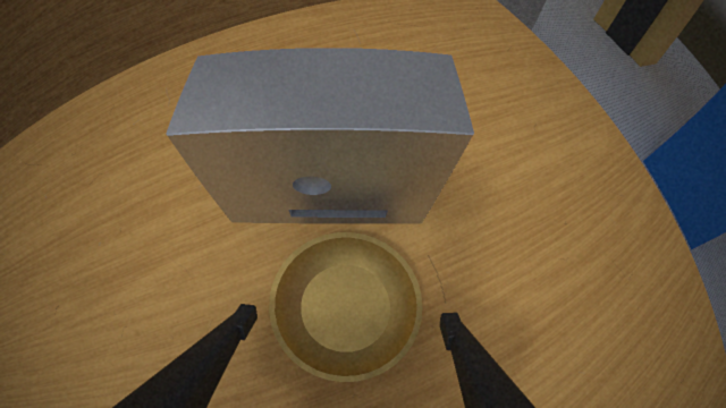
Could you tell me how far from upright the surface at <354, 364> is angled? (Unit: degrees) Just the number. 45
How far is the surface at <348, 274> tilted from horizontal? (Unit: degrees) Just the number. 0
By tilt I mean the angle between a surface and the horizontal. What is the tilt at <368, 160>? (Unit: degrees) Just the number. 90
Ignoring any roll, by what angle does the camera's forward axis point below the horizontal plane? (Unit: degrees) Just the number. 65
